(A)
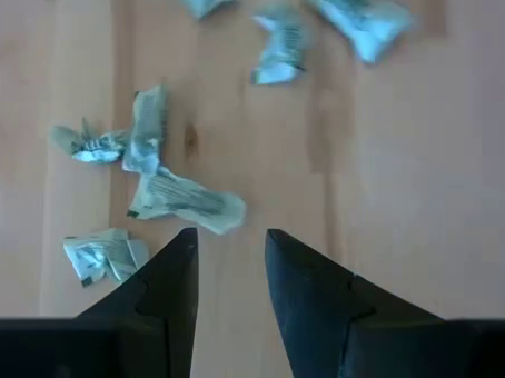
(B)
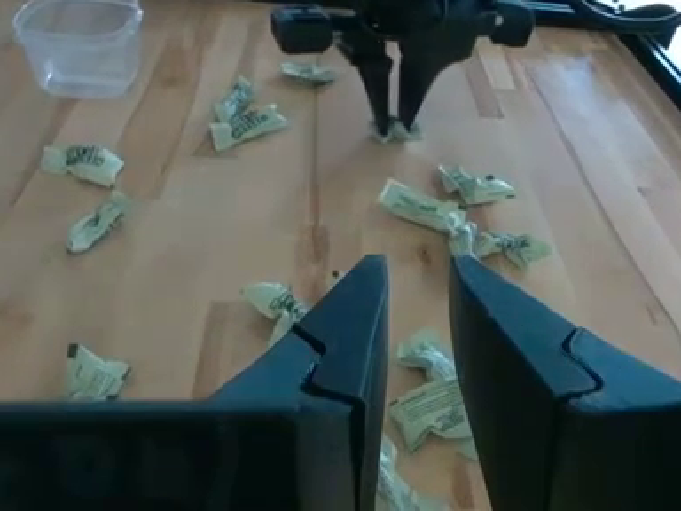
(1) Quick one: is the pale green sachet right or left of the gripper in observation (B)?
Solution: left
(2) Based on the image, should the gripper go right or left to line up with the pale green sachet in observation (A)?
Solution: left
